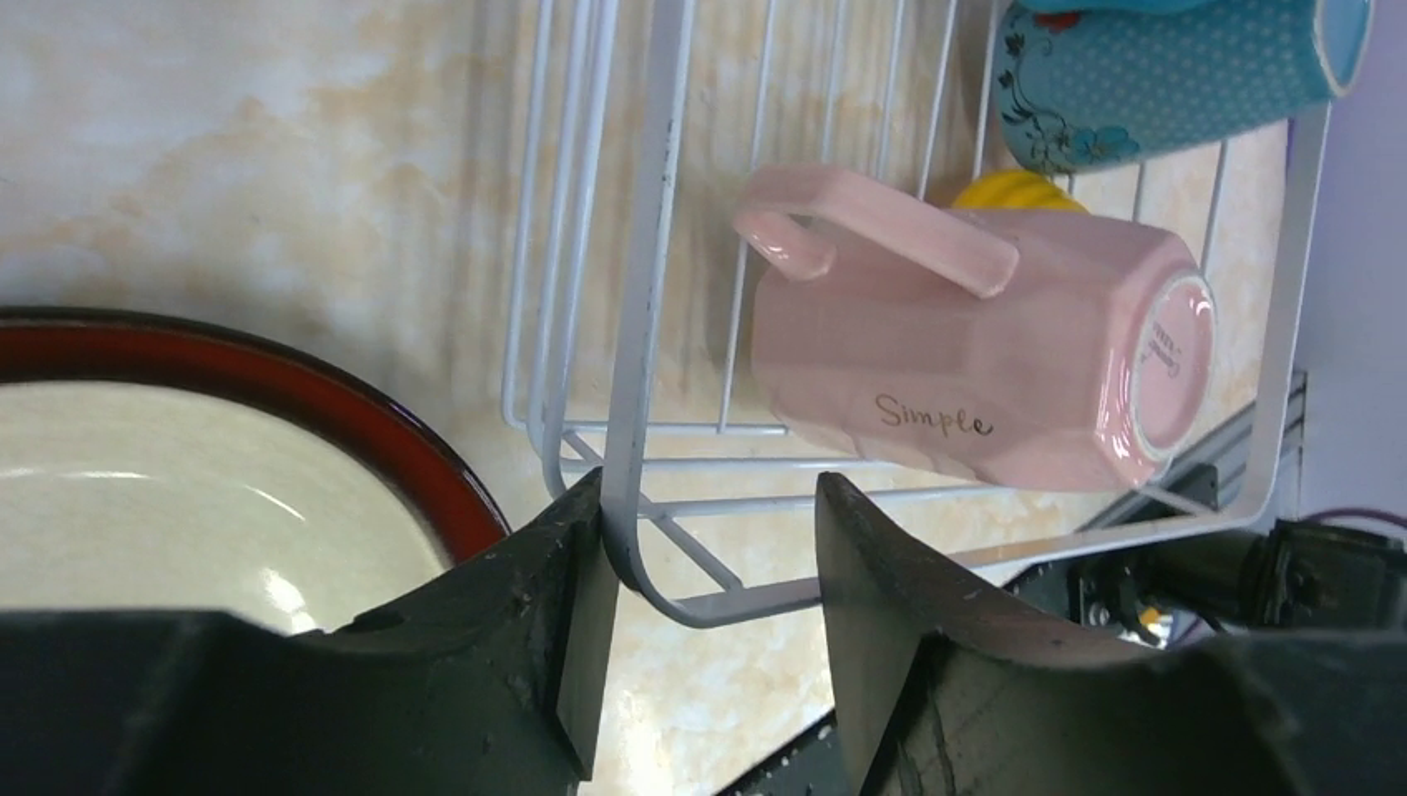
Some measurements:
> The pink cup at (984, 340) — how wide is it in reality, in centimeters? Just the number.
6.9
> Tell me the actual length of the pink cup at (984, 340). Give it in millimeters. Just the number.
122
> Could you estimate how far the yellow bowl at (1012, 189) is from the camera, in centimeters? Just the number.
27.2
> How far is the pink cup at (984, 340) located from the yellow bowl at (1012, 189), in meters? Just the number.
0.128
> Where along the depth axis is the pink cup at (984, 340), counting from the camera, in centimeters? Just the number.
17.3
